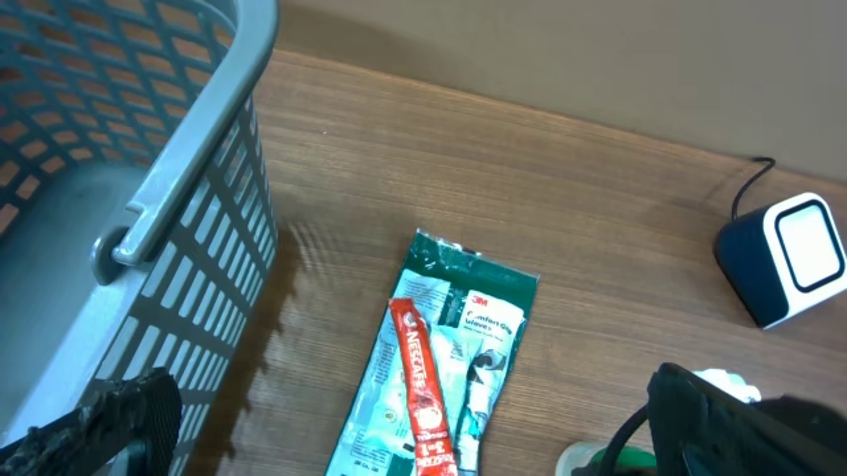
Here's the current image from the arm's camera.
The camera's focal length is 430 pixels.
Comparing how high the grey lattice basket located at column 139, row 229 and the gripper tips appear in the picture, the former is higher.
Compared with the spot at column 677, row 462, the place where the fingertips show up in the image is higher.
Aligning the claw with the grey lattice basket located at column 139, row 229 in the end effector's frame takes 0.10 m left and 0.01 m up.
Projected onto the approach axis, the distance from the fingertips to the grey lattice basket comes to 0.06 m.
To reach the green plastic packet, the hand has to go right.
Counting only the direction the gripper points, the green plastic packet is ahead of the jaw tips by 0.29 m.
